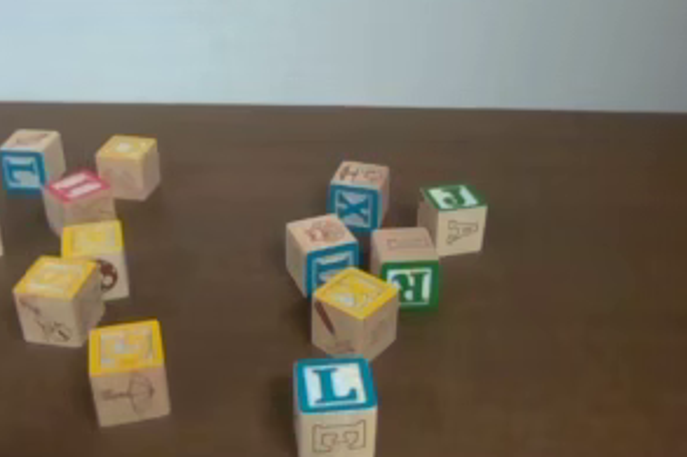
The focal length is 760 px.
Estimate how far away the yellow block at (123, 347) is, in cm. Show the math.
Actual size ≈ 3.0 cm
Edge pixels: (89, 352), (159, 343)
Apparent size = √((159 − 89)² + (352 − 343)²) = 71 px
Distance from the camera = focal length × actual size / apparent size = 760 × 3.0 / 71 = 32.1 cm
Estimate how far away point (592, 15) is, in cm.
59.5
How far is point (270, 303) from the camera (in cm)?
40.6
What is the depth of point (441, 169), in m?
0.540
